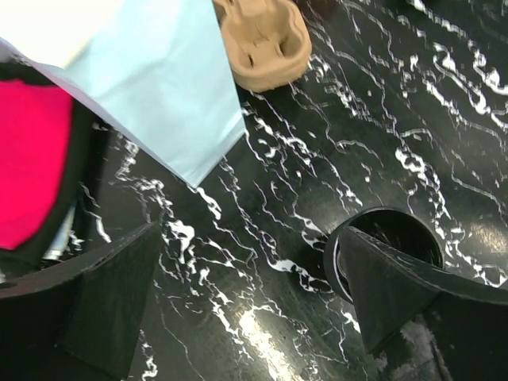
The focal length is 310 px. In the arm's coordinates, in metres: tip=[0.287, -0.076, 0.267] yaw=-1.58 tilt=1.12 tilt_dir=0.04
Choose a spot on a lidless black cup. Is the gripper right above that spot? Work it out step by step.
Lidless black cup: pixel (395, 228)
Going straight down, the gripper lands at: (270, 259)
Error right in the image ≈ 0.120 m
Error up in the image ≈ 0.023 m
Image right, in the arm's axes = (cos(yaw), sin(yaw)) = (cos(-1.58), sin(-1.58)) = (-0.009, -1.000)
Image up, in the arm's axes = (-sin(yaw), cos(yaw)) = (1.000, -0.009)
Move = error right × image right + error up × image up = 0.120 × (-0.009, -1.000) + 0.023 × (1.000, -0.009) = (0.022, -0.120) m
Goal = tip + move = (0.287, -0.076) + (0.022, -0.120) = (0.309, -0.196) m
Distance to move = √(0.022² + (-0.120)²) = 0.122 m
Lined up (within 0.02 m)? 0.122 ≥ 0.02, so no
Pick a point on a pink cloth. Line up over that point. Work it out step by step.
Pink cloth: pixel (36, 113)
Going straight down, the gripper lands at: (270, 259)
Error right in the image ≈ -0.319 m
Error up in the image ≈ 0.190 m
Image right, in the arm's axes = (cos(yaw), sin(yaw)) = (cos(-1.58), sin(-1.58)) = (-0.009, -1.000)
Image up, in the arm's axes = (-sin(yaw), cos(yaw)) = (1.000, -0.009)
Move = error right × image right + error up × image up = -0.319 × (-0.009, -1.000) + 0.190 × (1.000, -0.009) = (0.193, 0.317) m
Goal = tip + move = (0.287, -0.076) + (0.193, 0.317) = (0.480, 0.241) m
Distance to move = √(0.193² + 0.317²) = 0.371 m
Lined up before moving (within 0.02 m)? 0.371 ≥ 0.02, so no
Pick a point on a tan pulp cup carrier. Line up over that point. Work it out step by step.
Tan pulp cup carrier: pixel (265, 35)
Going straight down, the gripper lands at: (270, 259)
Error right in the image ≈ -0.005 m
Error up in the image ≈ 0.298 m
Image right, in the arm's axes = (cos(yaw), sin(yaw)) = (cos(-1.58), sin(-1.58)) = (-0.009, -1.000)
Image up, in the arm's axes = (-sin(yaw), cos(yaw)) = (1.000, -0.009)
Move = error right × image right + error up × image up = -0.005 × (-0.009, -1.000) + 0.298 × (1.000, -0.009) = (0.298, 0.002) m
Goal = tip + move = (0.287, -0.076) + (0.298, 0.002) = (0.585, -0.074) m
Distance to move = √(0.298² + 0.002²) = 0.298 m
Lined up before moving (within 0.02 m)? 0.298 ≥ 0.02, so no
